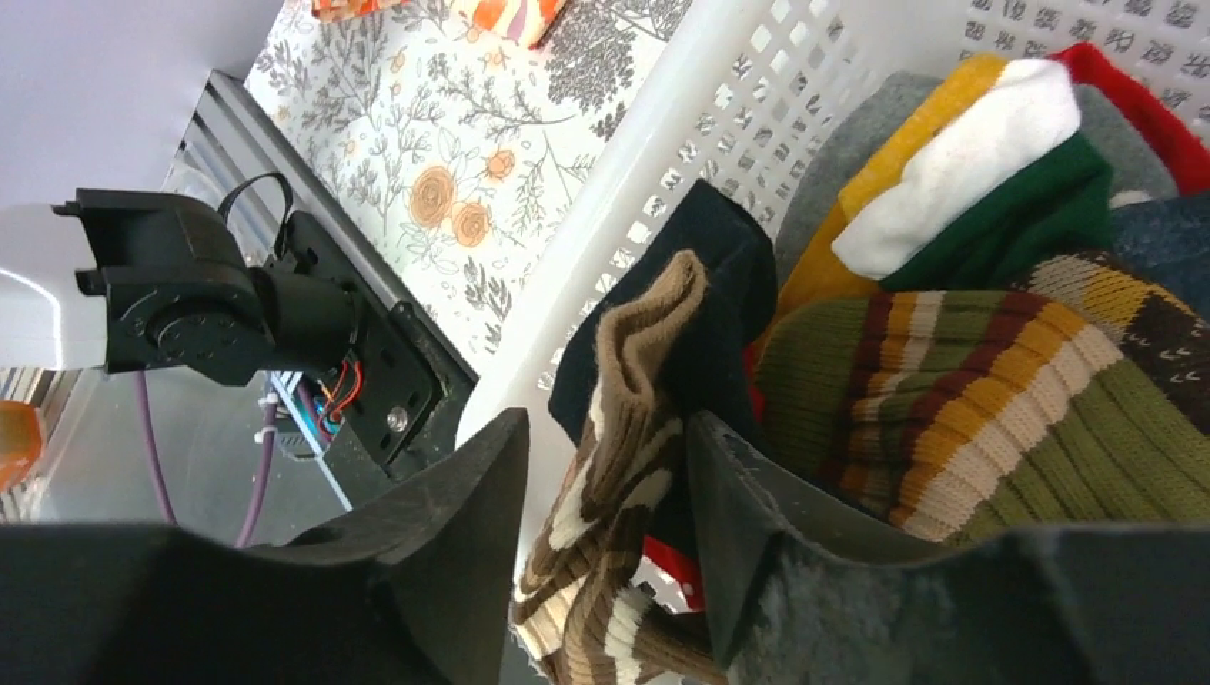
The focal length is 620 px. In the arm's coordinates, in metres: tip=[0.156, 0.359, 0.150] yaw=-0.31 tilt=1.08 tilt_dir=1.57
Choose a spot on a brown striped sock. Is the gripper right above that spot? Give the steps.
Brown striped sock: pixel (628, 386)
Going straight down, the gripper lands at: (774, 425)
Gap right in the image ~ 0.016 m (measured in the arm's xy plane; from this camera angle, the point appears left of the landing spot)
Gap up in the image ~ 0.008 m
Image right, in the arm's axes = (cos(yaw), sin(yaw)) = (cos(-0.31), sin(-0.31)) = (0.952, -0.305)
Image up, in the arm's axes = (-sin(yaw), cos(yaw)) = (0.305, 0.952)
Move = gap right * image right + gap up * image up = 0.016 * (0.952, -0.305) + 0.008 * (0.305, 0.952) = (0.018, 0.003) m
Target = tip + move = (0.156, 0.359) + (0.018, 0.003) = (0.174, 0.362) m
Length of the move = sqrt(0.018**2 + 0.003**2) = 0.018 m
Lined up (within 0.02 m)? 0.018 < 0.02, so yes
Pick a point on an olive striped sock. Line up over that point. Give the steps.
Olive striped sock: pixel (970, 386)
Going straight down, the gripper lands at: (774, 425)
Gap right in the image ~ 0.077 m
Gap up in the image ~ 0.009 m
Image right, in the arm's axes = (cos(yaw), sin(yaw)) = (cos(-0.31), sin(-0.31)) = (0.952, -0.305)
Image up, in the arm's axes = (-sin(yaw), cos(yaw)) = (0.305, 0.952)
Move = gap right * image right + gap up * image up = 0.077 * (0.952, -0.305) + 0.009 * (0.305, 0.952) = (0.076, -0.015) m
Target = tip + move = (0.156, 0.359) + (0.076, -0.015) = (0.232, 0.344) m
Length of the move = sqrt(0.076**2 + (-0.015)**2) = 0.077 m
Lined up before moving (within 0.02 m)? 0.077 >= 0.02, so no
